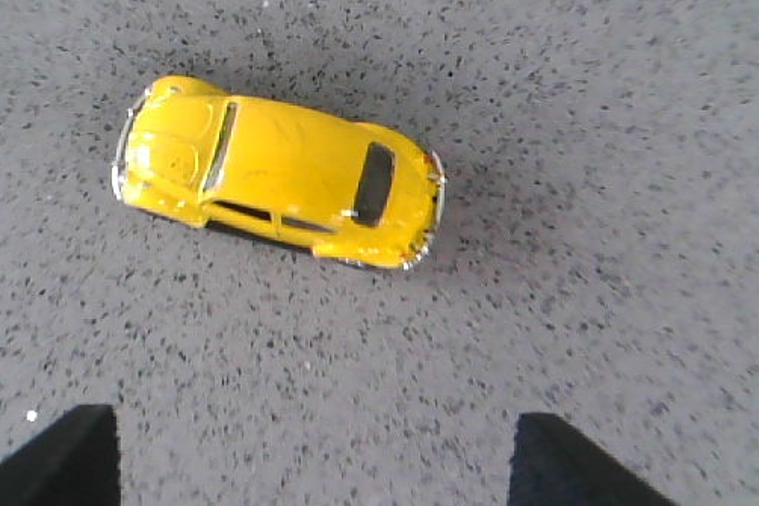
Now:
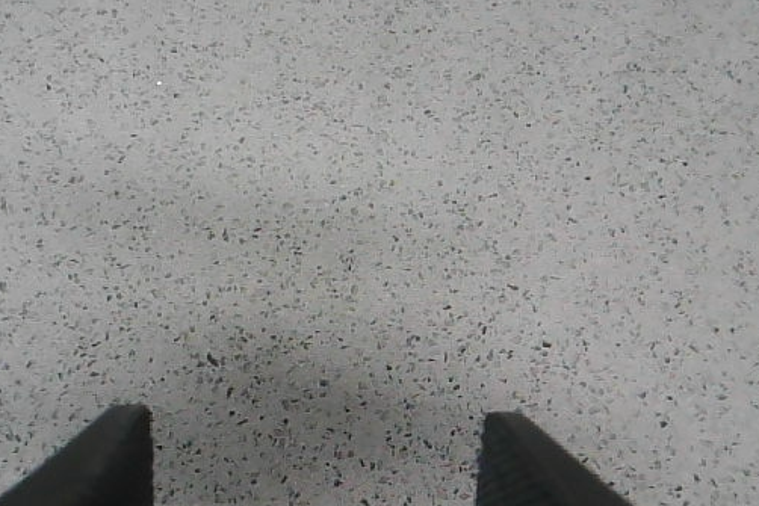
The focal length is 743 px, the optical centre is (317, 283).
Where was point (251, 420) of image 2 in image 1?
out of view
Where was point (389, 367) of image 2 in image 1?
out of view
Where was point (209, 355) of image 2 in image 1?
out of view
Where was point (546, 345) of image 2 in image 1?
out of view
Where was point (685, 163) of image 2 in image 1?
out of view
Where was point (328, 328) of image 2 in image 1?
out of view
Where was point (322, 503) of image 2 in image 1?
out of view
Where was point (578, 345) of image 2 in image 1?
out of view
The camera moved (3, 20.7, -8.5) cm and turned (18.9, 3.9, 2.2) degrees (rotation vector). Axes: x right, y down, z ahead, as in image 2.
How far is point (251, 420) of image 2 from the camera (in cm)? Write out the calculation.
Match in image 1: out of view, so can't triangulate
Estimated depth: about 25.2 cm
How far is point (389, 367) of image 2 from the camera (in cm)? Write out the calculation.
Match in image 1: out of view, so can't triangulate
Estimated depth: about 26.1 cm
